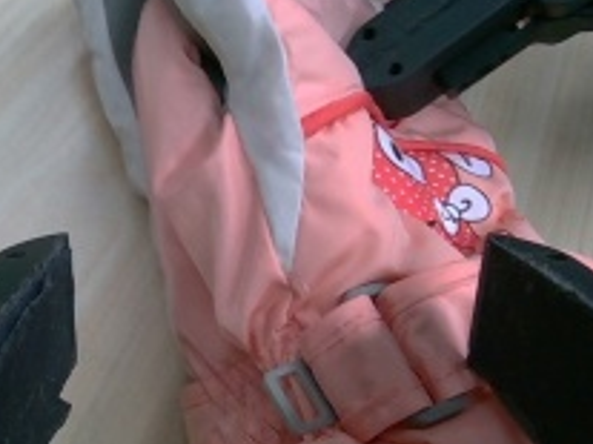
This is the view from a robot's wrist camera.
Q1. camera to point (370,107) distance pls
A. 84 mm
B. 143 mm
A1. B.

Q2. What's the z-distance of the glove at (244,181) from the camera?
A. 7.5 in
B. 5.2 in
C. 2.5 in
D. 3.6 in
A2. B.

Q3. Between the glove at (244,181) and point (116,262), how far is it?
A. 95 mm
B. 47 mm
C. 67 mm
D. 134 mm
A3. C.

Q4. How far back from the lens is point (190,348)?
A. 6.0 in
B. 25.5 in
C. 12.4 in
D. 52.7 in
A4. A.

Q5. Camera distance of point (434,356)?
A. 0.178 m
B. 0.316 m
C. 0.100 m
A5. C.

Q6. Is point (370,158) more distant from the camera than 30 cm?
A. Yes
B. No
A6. B.

